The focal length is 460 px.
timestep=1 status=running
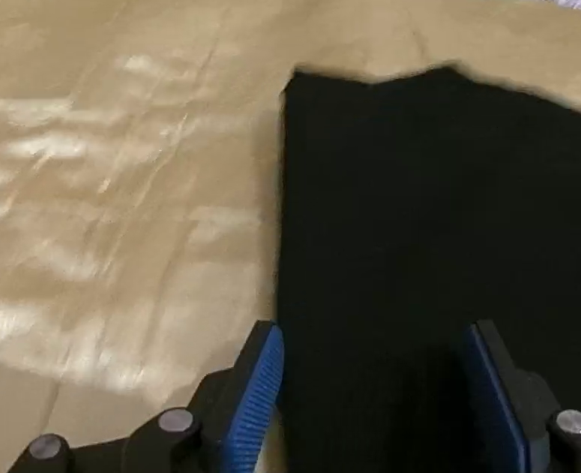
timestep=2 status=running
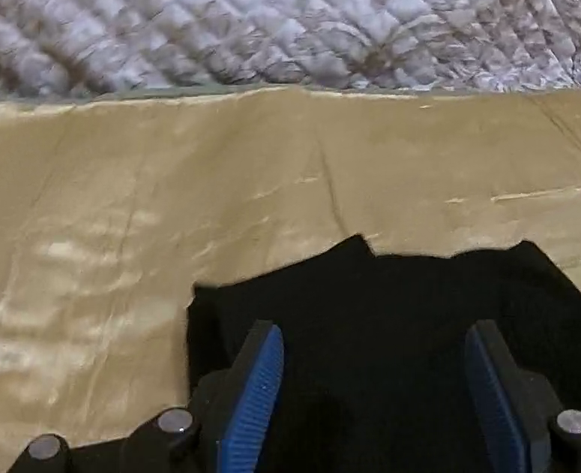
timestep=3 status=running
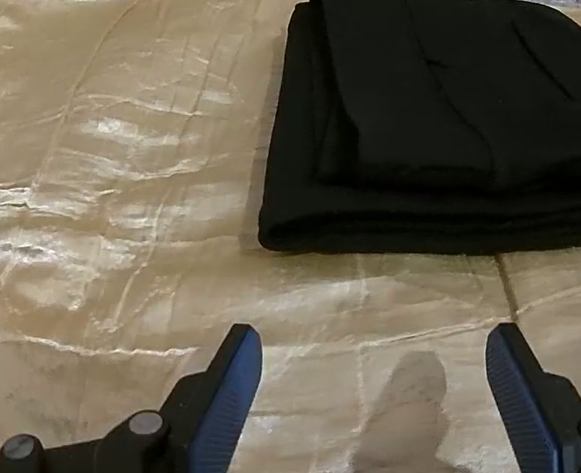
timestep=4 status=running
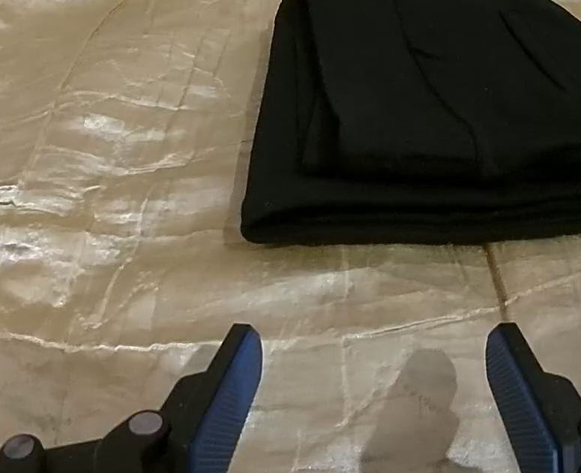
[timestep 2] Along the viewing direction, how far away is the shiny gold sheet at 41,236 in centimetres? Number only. 28.4
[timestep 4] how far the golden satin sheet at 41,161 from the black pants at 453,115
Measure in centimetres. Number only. 20.3
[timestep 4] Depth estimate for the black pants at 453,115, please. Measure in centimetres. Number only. 17.2
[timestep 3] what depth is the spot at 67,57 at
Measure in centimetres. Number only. 28.2
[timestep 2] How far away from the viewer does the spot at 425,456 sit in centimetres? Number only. 17.1
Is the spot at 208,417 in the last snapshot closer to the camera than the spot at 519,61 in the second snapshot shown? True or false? true
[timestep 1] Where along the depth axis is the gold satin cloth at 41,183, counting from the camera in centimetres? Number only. 19.6
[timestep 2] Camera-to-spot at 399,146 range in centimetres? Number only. 36.6
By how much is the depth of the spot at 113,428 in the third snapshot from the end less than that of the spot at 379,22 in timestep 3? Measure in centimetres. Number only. 3.0
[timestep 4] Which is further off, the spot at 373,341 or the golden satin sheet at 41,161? golden satin sheet at 41,161
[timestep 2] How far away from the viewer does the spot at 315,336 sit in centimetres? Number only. 22.4
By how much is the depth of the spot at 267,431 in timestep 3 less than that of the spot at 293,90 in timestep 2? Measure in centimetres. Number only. 29.7
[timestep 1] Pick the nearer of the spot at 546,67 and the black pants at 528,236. black pants at 528,236
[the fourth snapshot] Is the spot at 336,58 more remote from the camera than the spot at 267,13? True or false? false
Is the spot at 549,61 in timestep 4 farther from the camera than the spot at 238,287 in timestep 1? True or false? true
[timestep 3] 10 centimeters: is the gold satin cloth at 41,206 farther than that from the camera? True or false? true
